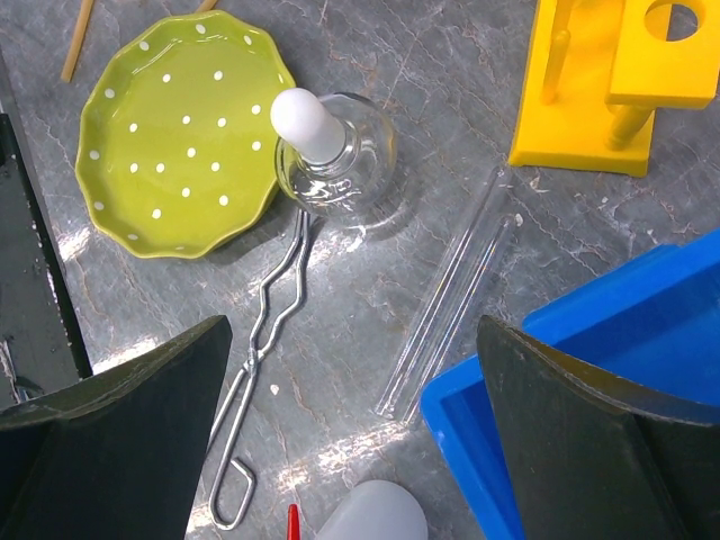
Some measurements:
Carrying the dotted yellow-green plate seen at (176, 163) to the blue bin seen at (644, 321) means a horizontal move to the right in the frame.
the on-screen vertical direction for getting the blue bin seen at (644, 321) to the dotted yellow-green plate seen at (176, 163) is up
